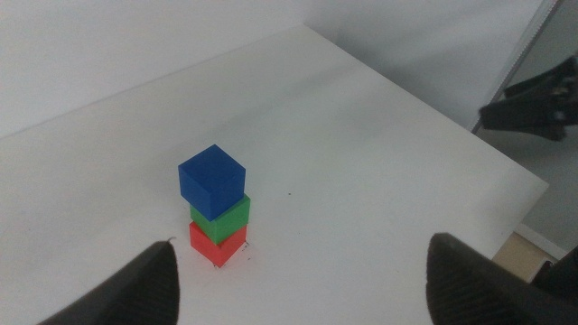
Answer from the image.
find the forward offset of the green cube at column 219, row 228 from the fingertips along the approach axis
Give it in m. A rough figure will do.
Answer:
0.29 m.
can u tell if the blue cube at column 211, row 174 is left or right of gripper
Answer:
Left.
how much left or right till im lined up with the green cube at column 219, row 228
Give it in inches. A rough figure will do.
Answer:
Left 3 in.
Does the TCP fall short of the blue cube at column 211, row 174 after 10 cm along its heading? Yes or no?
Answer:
Yes.
